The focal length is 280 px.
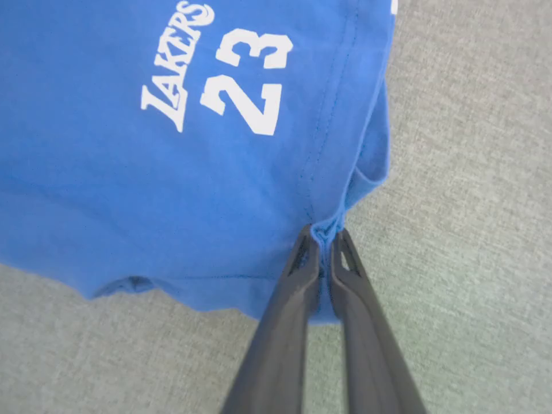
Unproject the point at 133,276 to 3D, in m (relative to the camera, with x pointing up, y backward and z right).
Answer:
(-0.026, -0.112, -0.052)

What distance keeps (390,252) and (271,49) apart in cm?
9.2

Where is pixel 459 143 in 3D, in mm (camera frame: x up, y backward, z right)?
(26, -109, 76)

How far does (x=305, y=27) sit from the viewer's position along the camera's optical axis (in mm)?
109

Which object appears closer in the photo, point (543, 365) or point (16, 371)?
point (543, 365)

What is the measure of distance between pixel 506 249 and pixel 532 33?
100mm

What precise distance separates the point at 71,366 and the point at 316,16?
0.563 feet

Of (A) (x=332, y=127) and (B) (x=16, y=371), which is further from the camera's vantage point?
(B) (x=16, y=371)

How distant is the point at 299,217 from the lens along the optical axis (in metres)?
0.10

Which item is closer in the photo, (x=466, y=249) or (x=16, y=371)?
(x=466, y=249)

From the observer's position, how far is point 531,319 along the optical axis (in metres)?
0.10

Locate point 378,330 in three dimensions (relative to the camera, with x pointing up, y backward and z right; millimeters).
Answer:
(-27, -61, 23)

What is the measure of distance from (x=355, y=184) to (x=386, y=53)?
51 millimetres

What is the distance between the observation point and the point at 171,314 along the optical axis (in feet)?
0.39

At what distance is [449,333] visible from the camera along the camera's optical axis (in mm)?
102

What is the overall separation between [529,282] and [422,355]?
0.170ft

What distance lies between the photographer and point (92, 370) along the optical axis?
12.2 cm

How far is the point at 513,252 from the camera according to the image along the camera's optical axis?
101mm

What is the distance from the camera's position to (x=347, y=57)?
0.10m

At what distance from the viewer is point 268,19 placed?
0.371ft
